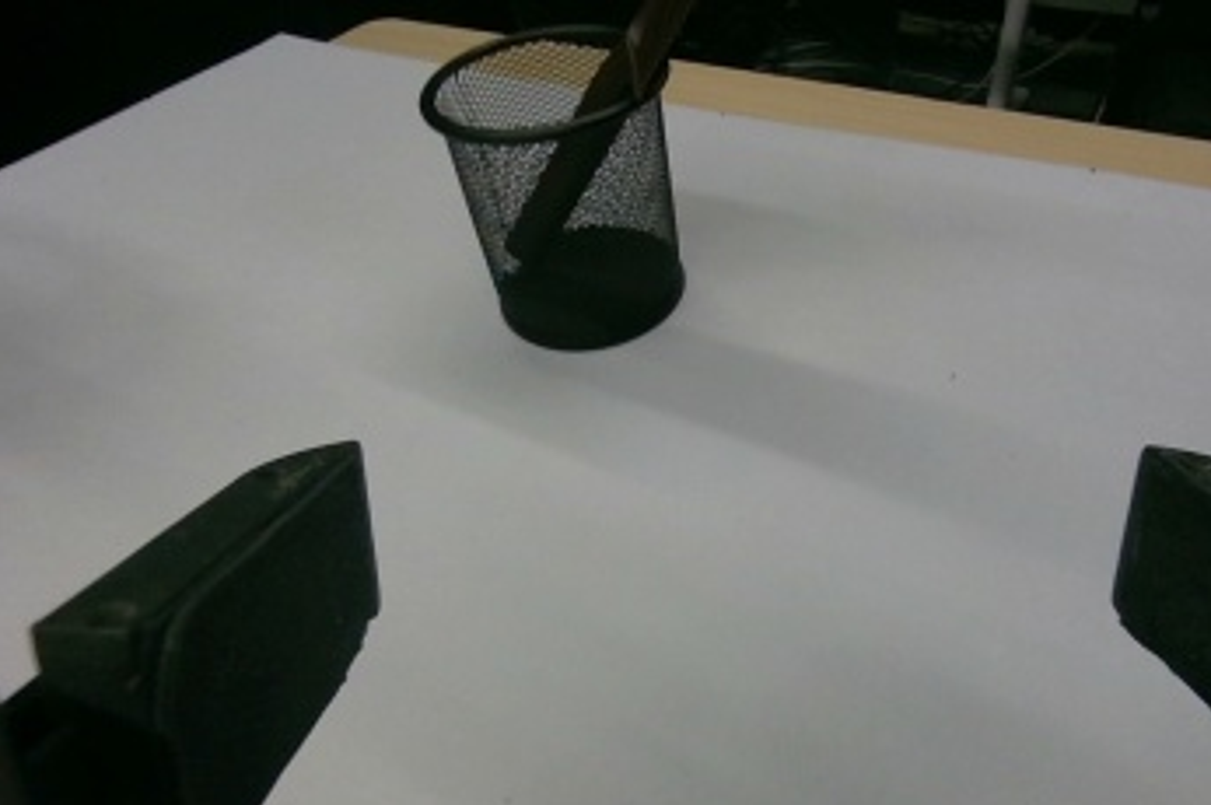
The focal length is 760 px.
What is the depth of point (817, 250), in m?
0.347
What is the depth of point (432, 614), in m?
0.241
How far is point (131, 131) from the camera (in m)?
0.500
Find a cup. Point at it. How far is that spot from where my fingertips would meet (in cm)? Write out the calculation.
Where the fingertips would meet: pixel (733, 463), depth ~ 11.2 cm
Cup: pixel (558, 166), depth ~ 25.4 cm
Ahead = object depth - fingertip depth = 25.4 - 11.2 = 14.2 cm
Right of the fingertips ~ -4.7 cm
Down from the fingertips ~ -9.1 cm
Total distance = sqrt(ahead**2 + right**2 + down**2) = sqrt(14.2**2 + (-4.7)**2 + (-9.1)**2) = 17.5 cm
